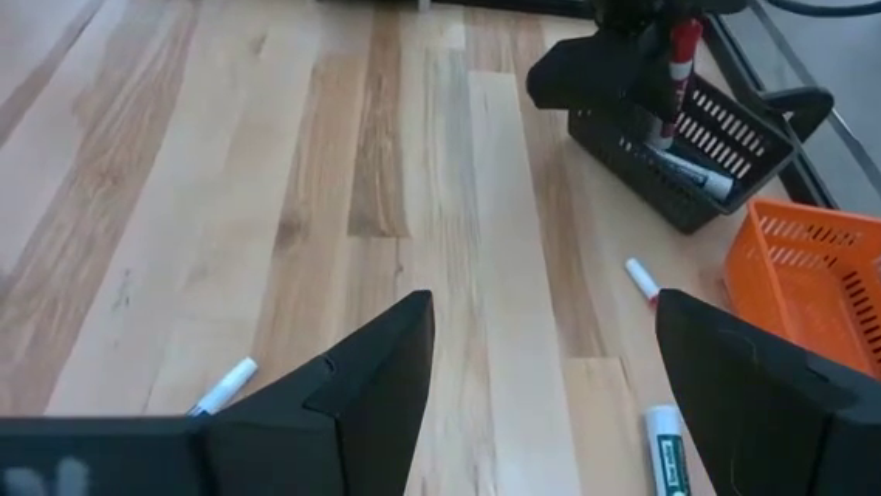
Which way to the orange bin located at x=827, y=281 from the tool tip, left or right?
right
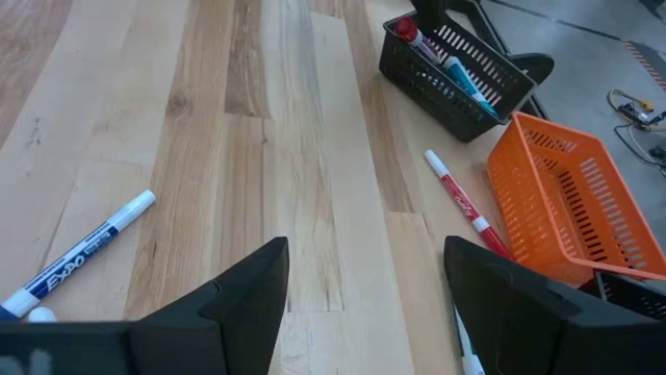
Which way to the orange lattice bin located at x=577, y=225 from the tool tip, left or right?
right
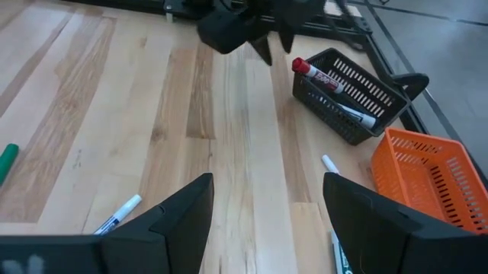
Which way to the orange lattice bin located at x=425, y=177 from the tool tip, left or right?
right
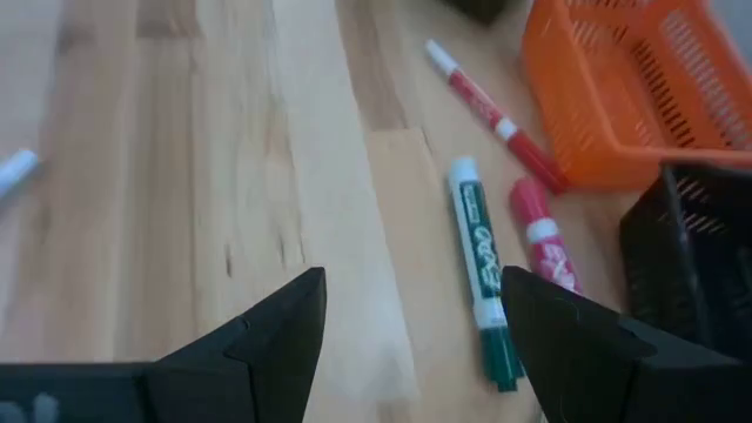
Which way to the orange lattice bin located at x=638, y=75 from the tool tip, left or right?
right
